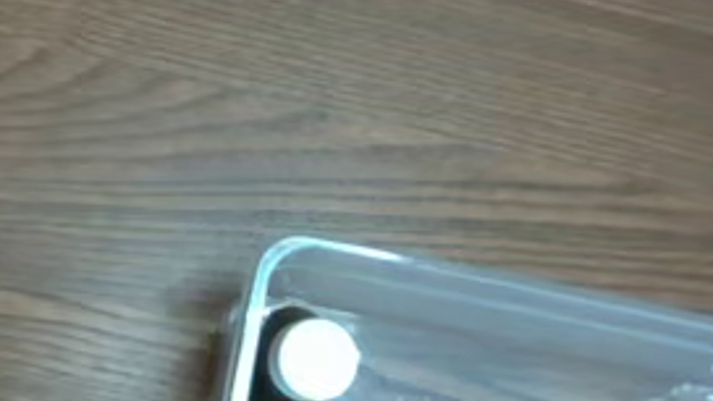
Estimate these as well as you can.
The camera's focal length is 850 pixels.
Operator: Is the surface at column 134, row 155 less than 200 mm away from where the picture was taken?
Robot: nope
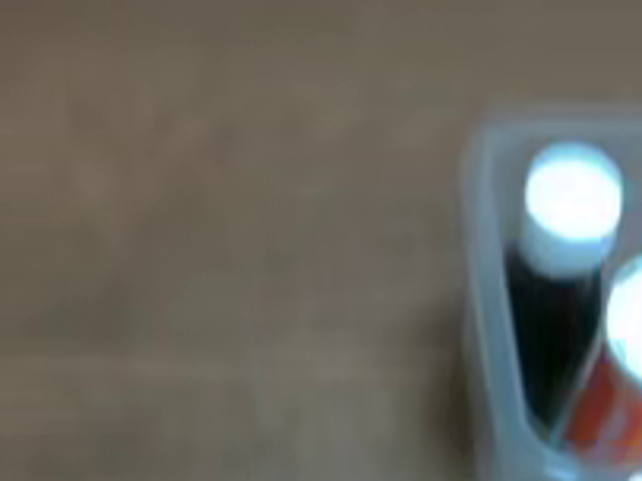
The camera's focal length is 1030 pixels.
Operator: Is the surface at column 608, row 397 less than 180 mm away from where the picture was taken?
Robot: nope
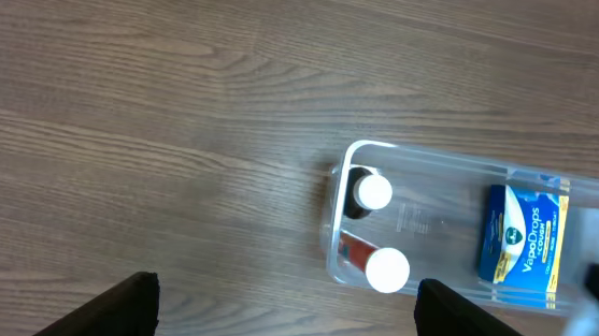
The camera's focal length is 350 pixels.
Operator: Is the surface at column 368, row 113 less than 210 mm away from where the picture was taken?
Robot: nope
